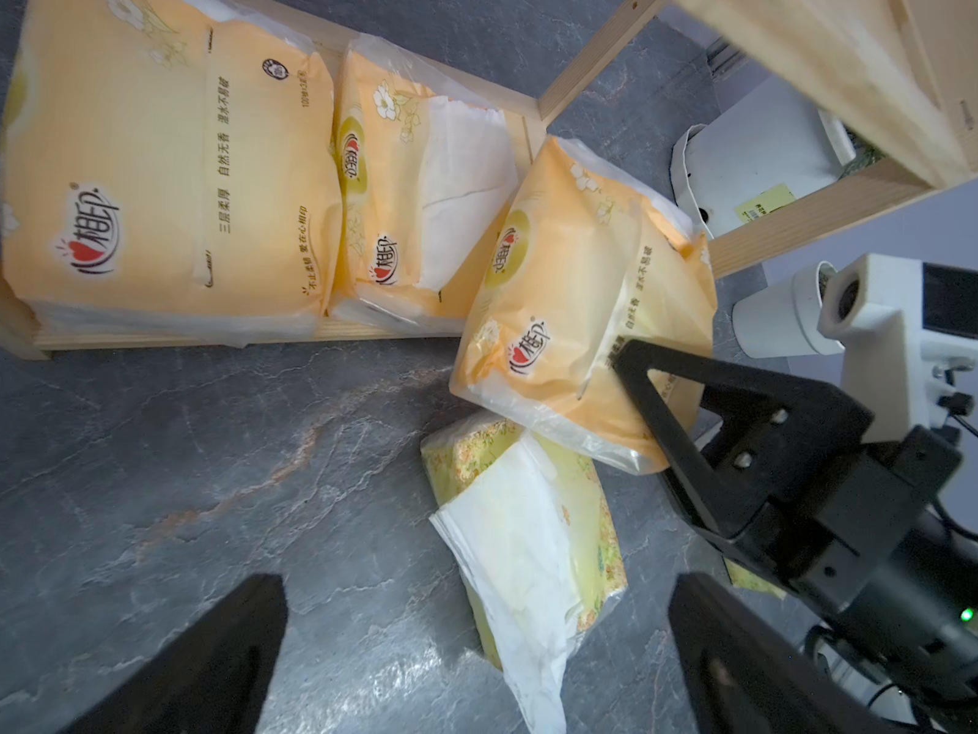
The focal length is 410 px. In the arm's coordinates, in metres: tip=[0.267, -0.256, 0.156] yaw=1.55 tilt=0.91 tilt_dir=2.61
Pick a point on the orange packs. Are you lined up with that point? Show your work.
Orange packs: at (164, 178)
Where the gripper would land if lowered vertically: (322, 539)
Error right in the picture ≈ -0.083 m
Error up in the picture ≈ 0.121 m
Picture right, in the arm's axes = (cos(yaw), sin(yaw)) = (cos(1.55), sin(1.55)) = (0.021, 1.000)
Picture up, in the arm's axes = (-sin(yaw), cos(yaw)) = (-1.000, 0.021)
Move = error right * picture right + error up * picture up = -0.083 * (0.021, 1.000) + 0.121 * (-1.000, 0.021) = (-0.123, -0.080) m
New position = tip + move = (0.267, -0.256) + (-0.123, -0.080) = (0.144, -0.336) m
Distance to move = sqrt((-0.123)^2 + (-0.080)^2) = 0.147 m
Lined up (within 0.02 m)? 0.147 >= 0.02, so no
